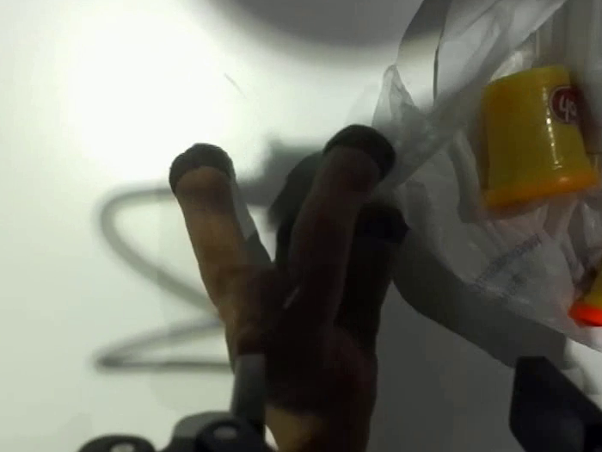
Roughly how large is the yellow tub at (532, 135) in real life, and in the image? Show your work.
True size ≈ 5.9 cm
Edges: (513, 73), (543, 199)
Apparent size = sqrt((543 - 513)^2 + (199 - 73)^2) = 130 px
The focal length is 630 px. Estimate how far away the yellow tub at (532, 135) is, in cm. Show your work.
Distance = focal length * true size / apparent size = 630 * 5.9 / 130 = 28.6 cm
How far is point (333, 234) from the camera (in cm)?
26.8
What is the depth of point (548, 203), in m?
0.314
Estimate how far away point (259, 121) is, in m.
0.318
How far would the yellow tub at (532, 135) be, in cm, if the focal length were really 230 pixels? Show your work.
Distance = focal length * true size / apparent size = 230 * 5.9 / 130 = 10.4 cm
